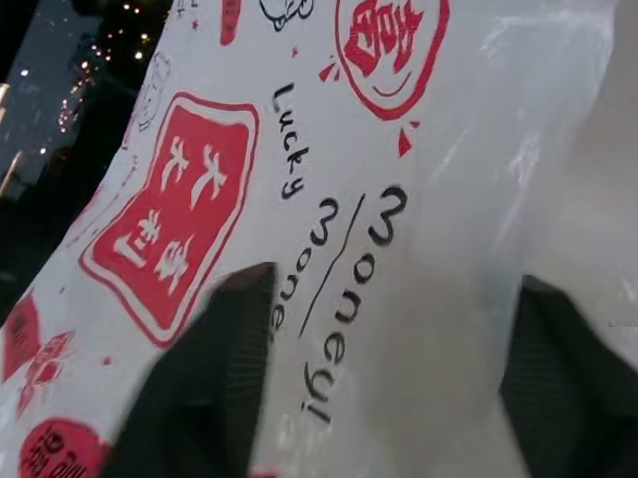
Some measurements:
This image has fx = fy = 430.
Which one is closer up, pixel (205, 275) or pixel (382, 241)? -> pixel (382, 241)
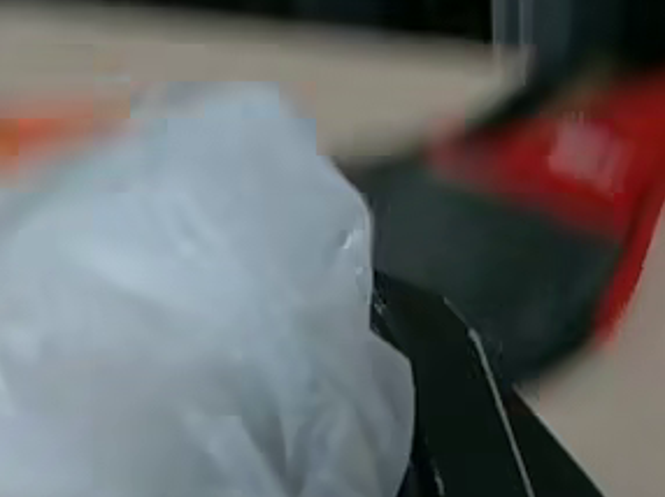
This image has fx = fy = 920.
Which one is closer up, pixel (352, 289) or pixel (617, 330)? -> pixel (352, 289)
